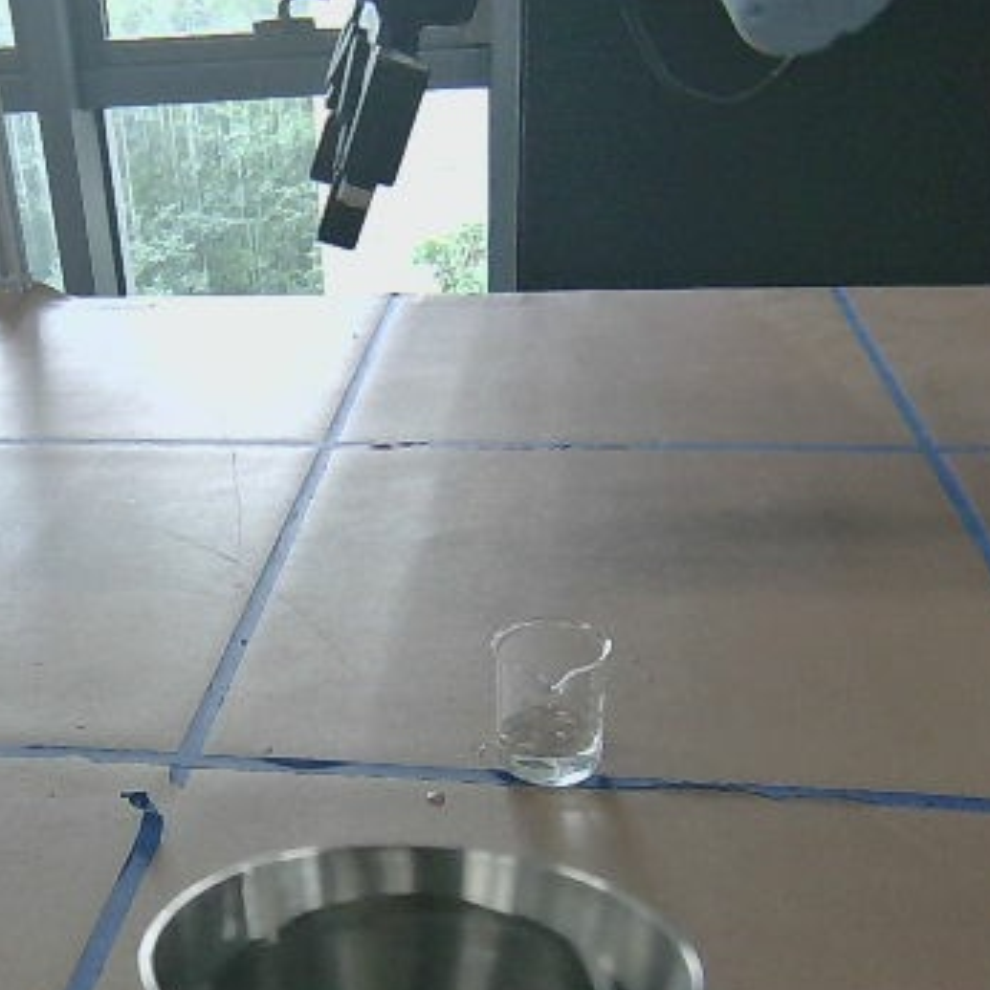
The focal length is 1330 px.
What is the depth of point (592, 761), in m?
0.587
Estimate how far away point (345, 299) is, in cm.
128.2
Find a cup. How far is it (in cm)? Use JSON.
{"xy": [546, 738], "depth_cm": 58.4}
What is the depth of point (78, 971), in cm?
49.7
